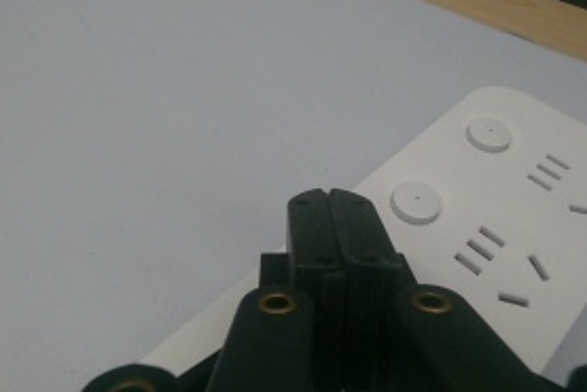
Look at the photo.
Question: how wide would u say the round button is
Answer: 0.014 m.

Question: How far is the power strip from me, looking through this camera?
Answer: 0.133 m.

